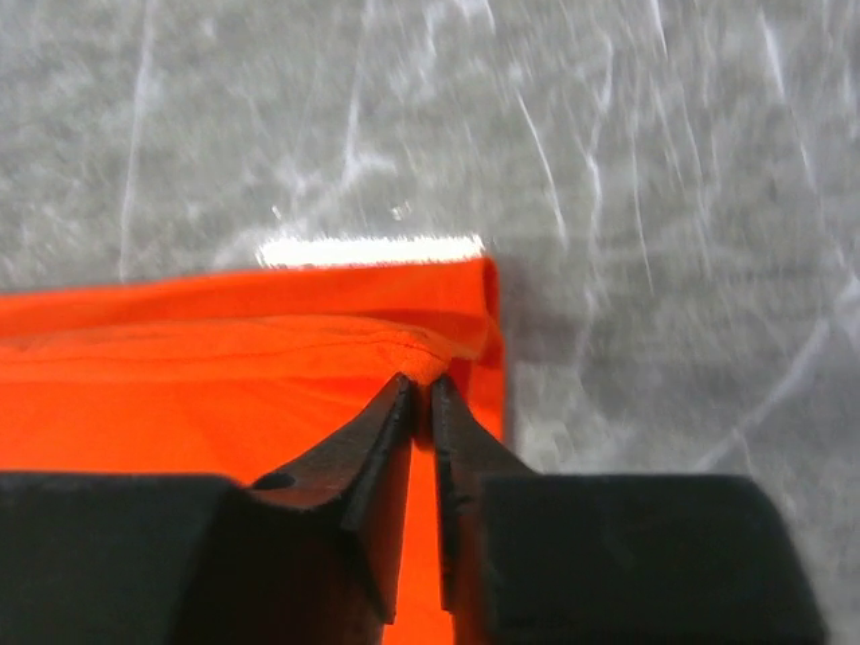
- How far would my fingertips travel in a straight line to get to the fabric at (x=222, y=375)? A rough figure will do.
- Roughly 14 centimeters.
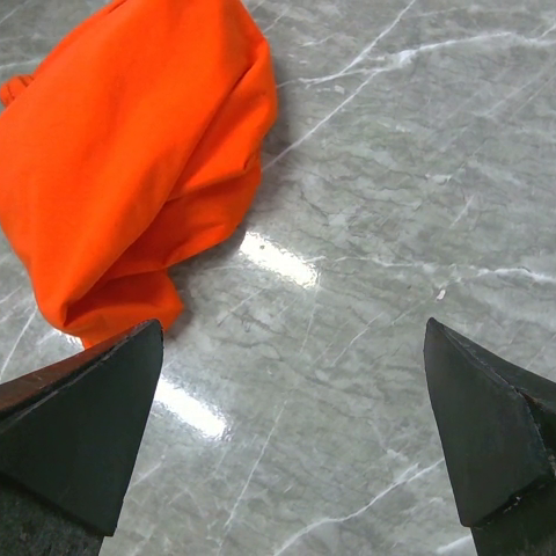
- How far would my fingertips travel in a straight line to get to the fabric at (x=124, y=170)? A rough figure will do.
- Roughly 19 centimeters.
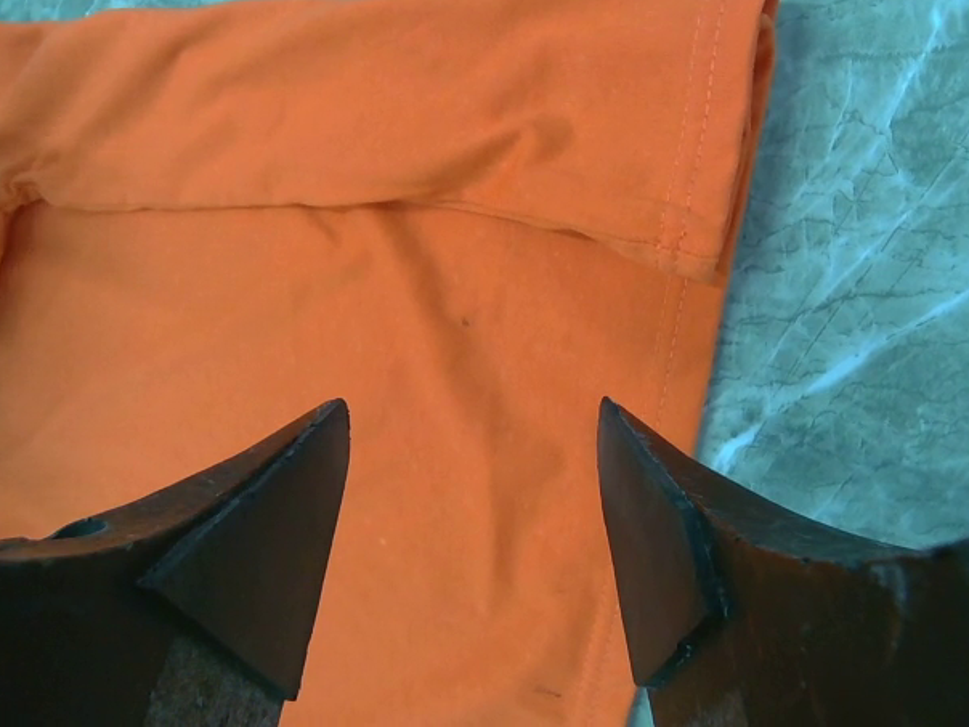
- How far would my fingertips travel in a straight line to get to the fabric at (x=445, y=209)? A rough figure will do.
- Roughly 11 centimeters.
